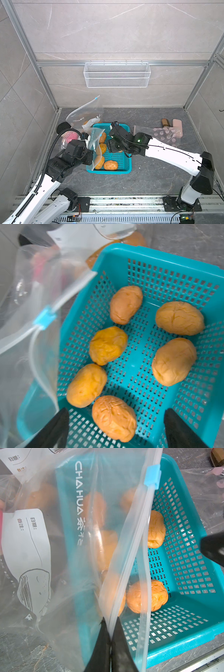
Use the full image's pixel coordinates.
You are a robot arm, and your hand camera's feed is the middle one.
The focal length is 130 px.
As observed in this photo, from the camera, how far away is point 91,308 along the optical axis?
0.267 metres

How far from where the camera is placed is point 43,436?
0.208ft

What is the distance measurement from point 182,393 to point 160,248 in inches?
13.32

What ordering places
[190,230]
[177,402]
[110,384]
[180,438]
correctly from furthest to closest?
[190,230], [110,384], [177,402], [180,438]

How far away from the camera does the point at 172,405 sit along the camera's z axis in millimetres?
252

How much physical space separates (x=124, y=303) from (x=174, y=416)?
227 millimetres

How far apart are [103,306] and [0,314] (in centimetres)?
34.7

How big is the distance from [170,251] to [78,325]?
0.989 ft

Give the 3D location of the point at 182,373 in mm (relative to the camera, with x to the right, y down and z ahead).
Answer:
(125, 61, 228)

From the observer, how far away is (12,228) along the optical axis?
0.456m

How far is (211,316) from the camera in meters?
0.239

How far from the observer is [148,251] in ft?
0.765

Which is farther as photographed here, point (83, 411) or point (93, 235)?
point (83, 411)

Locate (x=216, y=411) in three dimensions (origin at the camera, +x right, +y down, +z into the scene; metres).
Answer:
(0.133, 0.089, 0.162)

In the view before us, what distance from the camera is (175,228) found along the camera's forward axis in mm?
358

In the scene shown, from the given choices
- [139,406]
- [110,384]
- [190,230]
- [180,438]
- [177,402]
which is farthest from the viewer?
[190,230]

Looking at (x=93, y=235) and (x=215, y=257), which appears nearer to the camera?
(x=93, y=235)

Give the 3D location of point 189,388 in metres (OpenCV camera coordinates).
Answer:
(0.135, 0.086, 0.224)

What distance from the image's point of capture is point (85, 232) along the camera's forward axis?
0.221 meters

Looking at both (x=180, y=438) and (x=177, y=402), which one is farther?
(x=177, y=402)

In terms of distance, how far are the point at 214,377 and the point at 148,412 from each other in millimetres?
143

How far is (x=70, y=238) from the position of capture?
222 mm
